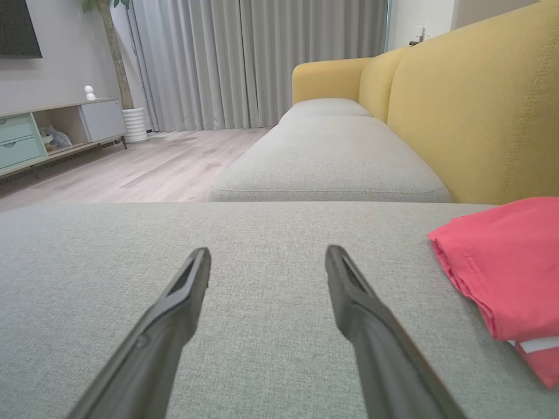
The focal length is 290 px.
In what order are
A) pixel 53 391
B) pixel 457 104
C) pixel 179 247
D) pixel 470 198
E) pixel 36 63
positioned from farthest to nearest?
pixel 36 63 > pixel 457 104 > pixel 470 198 > pixel 179 247 > pixel 53 391

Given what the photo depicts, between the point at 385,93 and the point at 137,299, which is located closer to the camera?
the point at 137,299

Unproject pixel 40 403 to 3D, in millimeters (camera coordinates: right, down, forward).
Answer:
(-161, 130, 168)

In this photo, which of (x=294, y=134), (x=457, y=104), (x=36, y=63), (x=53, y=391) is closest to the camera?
(x=53, y=391)

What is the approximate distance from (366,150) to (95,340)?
0.743 metres

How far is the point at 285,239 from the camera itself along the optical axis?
0.332 metres

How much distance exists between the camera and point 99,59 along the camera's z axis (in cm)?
300.4

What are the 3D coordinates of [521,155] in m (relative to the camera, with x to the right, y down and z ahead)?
(0.427, -0.096, 0.523)

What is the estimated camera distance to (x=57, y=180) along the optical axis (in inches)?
80.11

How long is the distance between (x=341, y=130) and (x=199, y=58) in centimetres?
312.1

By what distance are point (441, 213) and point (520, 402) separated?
0.276m

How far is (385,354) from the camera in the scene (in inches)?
2.57

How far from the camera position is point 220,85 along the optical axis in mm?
3619

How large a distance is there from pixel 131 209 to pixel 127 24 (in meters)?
4.061

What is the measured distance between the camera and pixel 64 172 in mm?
2213

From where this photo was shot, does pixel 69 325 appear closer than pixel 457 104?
Yes

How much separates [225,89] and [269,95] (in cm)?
55.1

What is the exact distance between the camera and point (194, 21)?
133.25 inches

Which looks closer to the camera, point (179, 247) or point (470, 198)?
point (179, 247)

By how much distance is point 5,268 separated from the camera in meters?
0.307

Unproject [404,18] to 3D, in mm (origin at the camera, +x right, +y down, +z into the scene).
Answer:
(1016, -1554, 2468)

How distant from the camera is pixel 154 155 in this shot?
2.595m

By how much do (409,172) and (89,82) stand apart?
10.930 feet
